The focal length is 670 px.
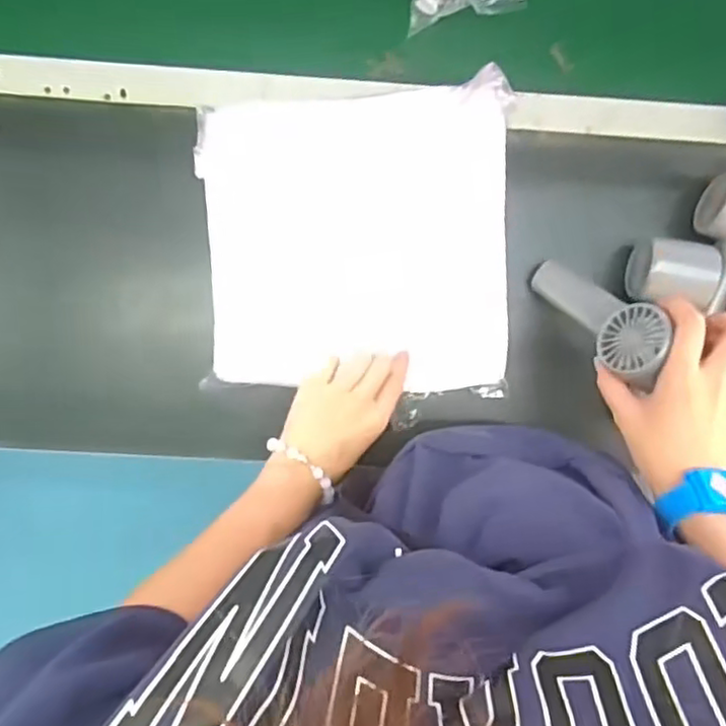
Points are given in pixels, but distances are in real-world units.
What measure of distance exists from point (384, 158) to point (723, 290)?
0.304 metres

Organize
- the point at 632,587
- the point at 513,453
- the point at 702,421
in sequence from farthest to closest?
the point at 513,453
the point at 702,421
the point at 632,587

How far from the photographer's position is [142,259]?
580 millimetres

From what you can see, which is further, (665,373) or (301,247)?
(301,247)

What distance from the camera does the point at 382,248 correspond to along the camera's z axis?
0.590 meters

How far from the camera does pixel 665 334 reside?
45.1 cm

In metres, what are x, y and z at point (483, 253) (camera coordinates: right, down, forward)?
(0.105, -0.096, 0.586)

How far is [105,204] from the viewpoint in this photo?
1.897 ft

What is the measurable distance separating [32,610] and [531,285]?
4.480 feet

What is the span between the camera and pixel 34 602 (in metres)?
1.449

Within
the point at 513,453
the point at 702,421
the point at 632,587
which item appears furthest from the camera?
the point at 513,453

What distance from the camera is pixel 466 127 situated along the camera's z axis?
560 millimetres

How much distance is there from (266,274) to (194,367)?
103 mm

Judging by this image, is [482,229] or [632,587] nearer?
[632,587]

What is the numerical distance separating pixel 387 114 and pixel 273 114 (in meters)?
0.096

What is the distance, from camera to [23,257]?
58.8cm

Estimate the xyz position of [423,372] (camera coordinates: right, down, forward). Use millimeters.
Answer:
(54, 9, 592)

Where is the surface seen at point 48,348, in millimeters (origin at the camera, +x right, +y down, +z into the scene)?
(-282, -13, 599)

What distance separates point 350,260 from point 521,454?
0.227m

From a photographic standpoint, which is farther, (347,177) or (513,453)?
(347,177)

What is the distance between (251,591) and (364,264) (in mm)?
364

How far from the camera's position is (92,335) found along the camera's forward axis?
596 millimetres

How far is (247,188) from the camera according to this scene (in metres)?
0.570
